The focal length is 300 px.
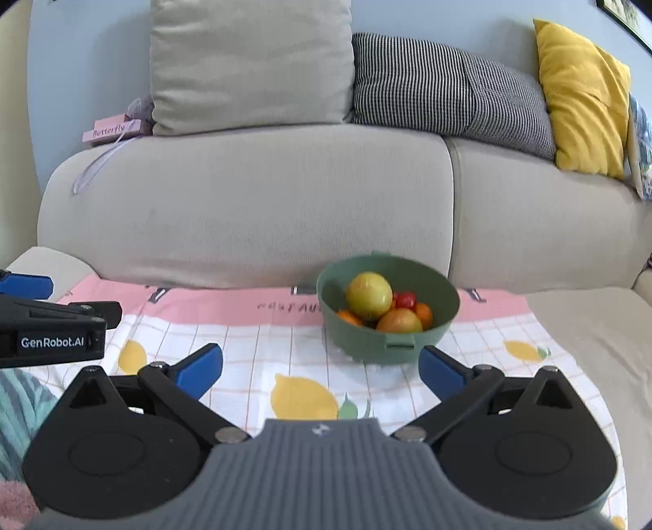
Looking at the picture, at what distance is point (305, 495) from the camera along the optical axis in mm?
40

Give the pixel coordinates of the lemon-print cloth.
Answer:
[253,351]

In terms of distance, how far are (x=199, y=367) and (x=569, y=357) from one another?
0.53m

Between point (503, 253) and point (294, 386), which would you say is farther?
point (503, 253)

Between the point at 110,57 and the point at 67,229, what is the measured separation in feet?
1.56

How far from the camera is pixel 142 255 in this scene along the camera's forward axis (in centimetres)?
48.7

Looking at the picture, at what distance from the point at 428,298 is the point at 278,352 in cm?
23.4

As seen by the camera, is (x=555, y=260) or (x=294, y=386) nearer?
(x=294, y=386)

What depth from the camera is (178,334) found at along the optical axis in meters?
0.40

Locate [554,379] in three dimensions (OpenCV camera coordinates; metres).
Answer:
(0.069, 0.032, 0.071)

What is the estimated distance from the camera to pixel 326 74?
0.44 metres

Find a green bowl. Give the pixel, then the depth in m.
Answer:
(432, 298), 0.440 m

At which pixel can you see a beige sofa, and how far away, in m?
[245,204], 0.475 m

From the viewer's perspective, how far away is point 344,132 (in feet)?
1.58

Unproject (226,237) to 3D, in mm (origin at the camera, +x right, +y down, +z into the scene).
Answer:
(-168, -64, 485)

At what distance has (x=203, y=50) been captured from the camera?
403 mm

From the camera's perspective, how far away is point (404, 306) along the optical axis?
390 millimetres

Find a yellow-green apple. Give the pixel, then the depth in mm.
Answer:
(369, 296), 382 mm

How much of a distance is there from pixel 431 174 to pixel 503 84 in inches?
10.50

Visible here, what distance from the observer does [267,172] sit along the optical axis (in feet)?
1.54

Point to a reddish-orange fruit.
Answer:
(399, 321)

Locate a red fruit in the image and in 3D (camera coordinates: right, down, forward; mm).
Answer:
(406, 301), at (103, 33, 394)

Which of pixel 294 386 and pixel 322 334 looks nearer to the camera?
pixel 294 386
